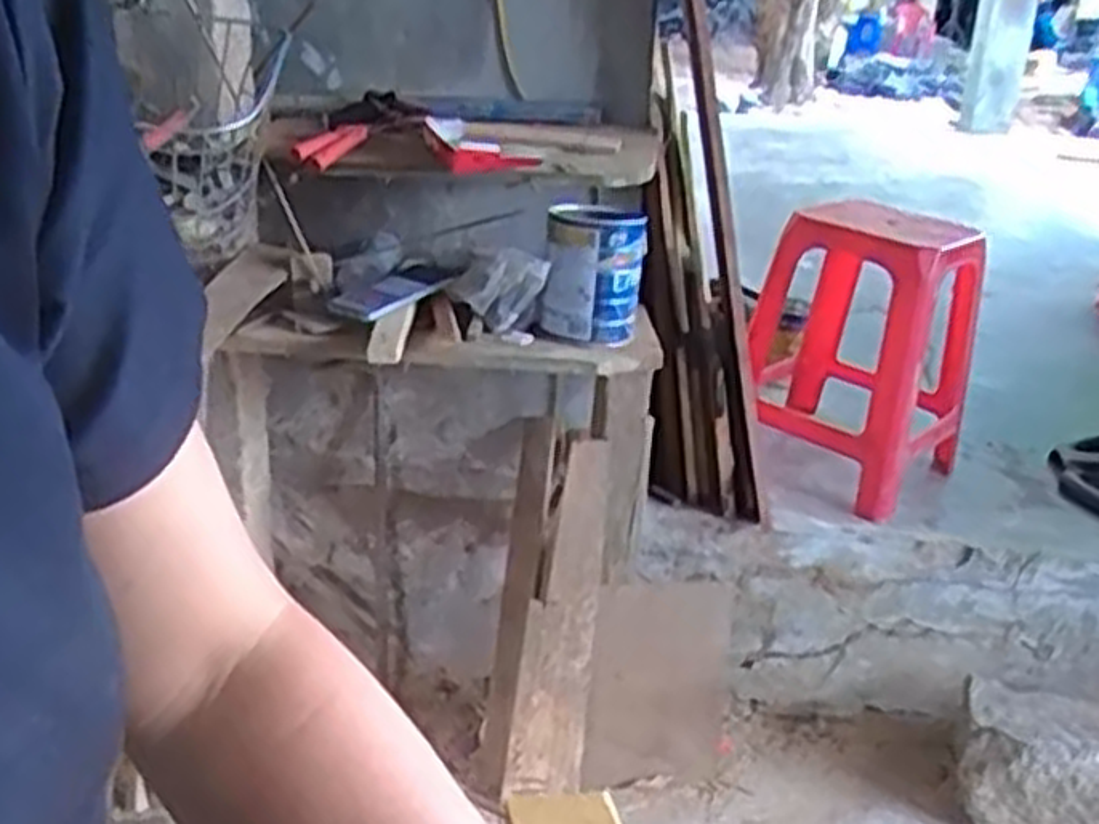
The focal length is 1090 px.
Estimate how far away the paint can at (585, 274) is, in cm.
143.8
